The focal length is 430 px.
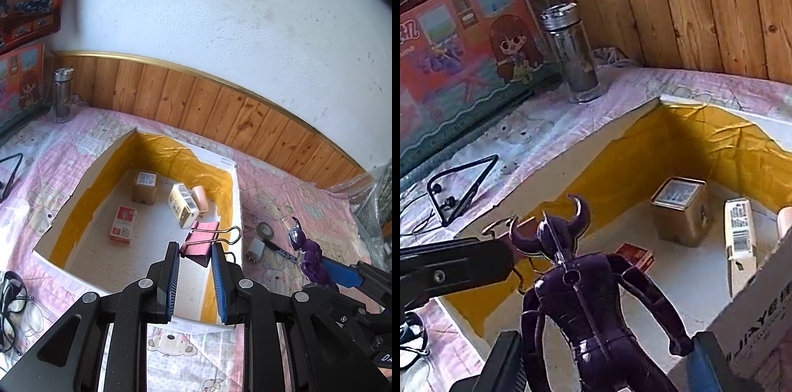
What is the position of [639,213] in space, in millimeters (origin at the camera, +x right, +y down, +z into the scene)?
(45, 18, 443)

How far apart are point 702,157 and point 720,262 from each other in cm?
11.3

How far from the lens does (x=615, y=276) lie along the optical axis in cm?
11.8

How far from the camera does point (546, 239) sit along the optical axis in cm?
12.7

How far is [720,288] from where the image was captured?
348 mm

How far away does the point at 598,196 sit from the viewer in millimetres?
415

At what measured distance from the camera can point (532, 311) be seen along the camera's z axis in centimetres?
11.6

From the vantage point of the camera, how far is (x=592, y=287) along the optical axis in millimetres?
115

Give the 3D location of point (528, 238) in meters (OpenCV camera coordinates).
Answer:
(-0.021, 0.013, 0.134)

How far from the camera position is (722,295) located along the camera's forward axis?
0.342m

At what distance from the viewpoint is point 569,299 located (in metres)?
0.114

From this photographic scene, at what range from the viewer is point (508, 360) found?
9.8 cm

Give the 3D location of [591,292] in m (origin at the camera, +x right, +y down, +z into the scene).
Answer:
(-0.001, 0.026, 0.114)
